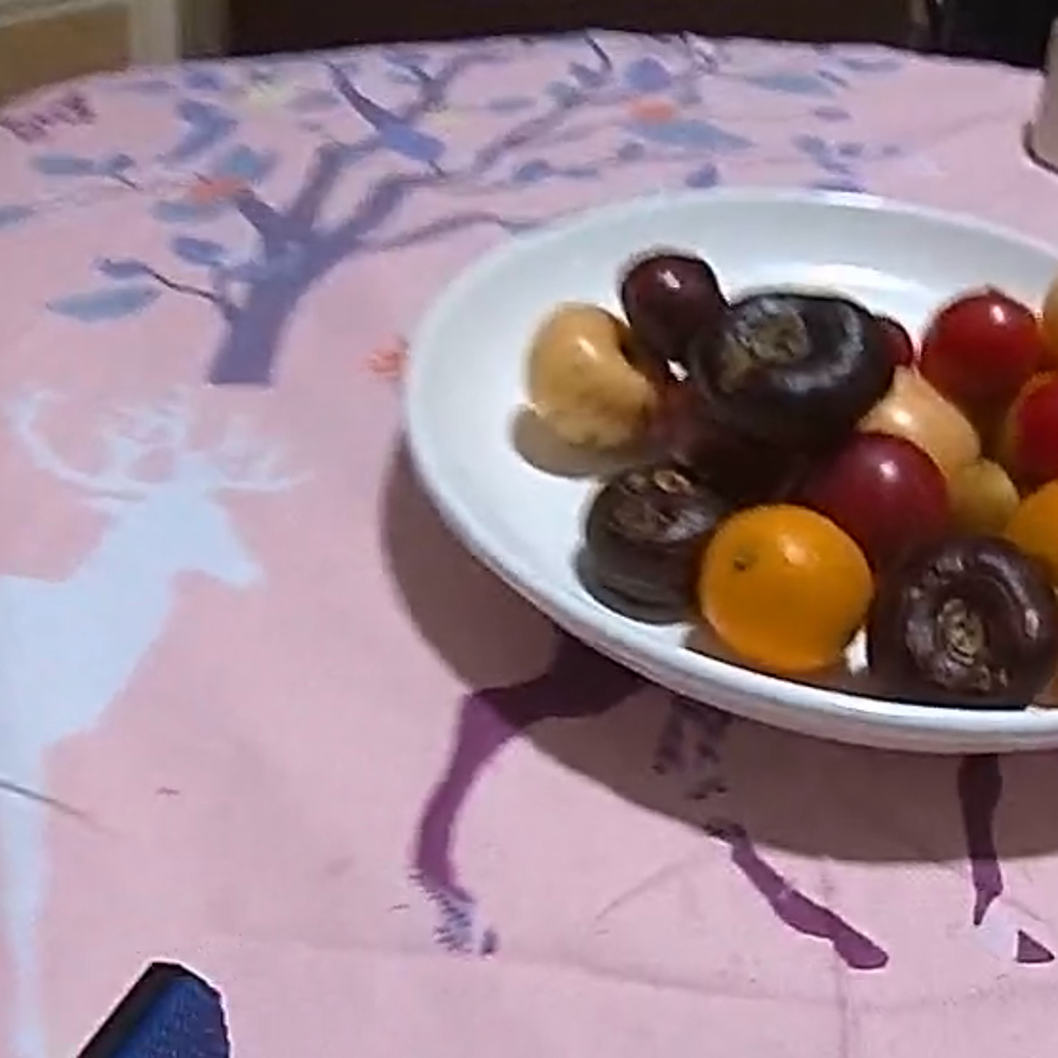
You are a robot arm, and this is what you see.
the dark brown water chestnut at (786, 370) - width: 44mm.
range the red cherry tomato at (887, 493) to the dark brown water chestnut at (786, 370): 37mm.
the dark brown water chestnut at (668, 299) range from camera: 290mm.
